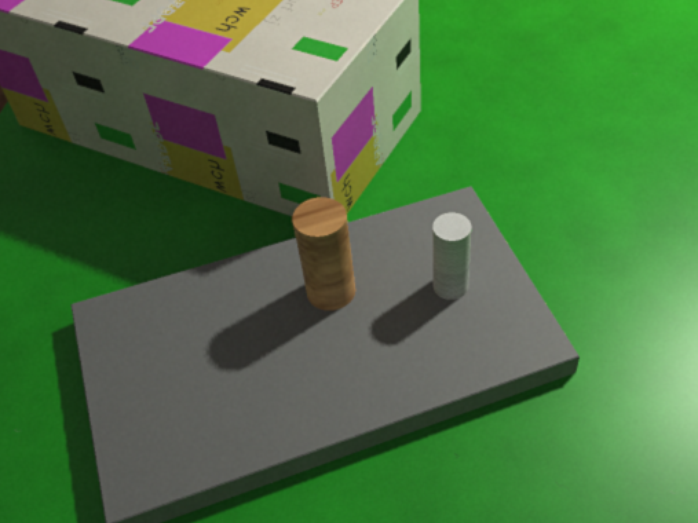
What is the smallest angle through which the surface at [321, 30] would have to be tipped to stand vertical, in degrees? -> 90 deg
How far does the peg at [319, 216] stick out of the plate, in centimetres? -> 5cm
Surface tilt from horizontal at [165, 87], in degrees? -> 90 deg
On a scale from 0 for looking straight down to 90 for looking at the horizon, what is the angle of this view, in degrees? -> 41 deg
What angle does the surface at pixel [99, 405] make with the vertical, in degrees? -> 90 deg
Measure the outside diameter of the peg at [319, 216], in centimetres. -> 2cm
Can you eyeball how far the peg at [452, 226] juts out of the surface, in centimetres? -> 4cm
